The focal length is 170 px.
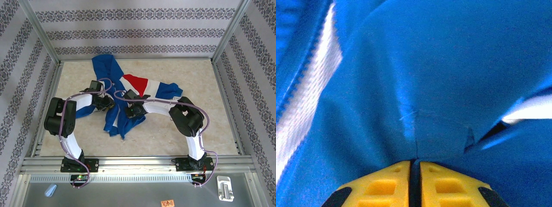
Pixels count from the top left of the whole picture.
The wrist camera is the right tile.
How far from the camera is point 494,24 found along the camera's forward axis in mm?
84

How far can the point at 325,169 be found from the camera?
0.098m

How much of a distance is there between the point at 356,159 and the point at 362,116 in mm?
25

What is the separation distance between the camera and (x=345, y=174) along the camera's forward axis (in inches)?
3.76

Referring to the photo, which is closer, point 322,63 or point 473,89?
point 473,89

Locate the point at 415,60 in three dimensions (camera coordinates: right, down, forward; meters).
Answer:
(0.001, -0.024, 0.093)

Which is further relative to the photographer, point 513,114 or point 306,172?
point 306,172

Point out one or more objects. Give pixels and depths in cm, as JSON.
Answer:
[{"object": "white zipper tape", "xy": [307, 120], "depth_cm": 11.4}]

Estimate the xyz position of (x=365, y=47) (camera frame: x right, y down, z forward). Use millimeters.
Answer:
(-29, -35, 101)

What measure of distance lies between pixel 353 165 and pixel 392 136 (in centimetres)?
2.8

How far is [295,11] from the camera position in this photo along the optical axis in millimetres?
98

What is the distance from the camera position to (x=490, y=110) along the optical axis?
0.276ft

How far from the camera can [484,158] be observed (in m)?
0.081

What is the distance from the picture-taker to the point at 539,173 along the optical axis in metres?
0.075

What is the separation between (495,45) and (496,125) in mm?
40

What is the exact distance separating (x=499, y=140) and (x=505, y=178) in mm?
18

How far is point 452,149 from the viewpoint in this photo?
8.3 centimetres

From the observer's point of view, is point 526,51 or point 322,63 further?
point 322,63
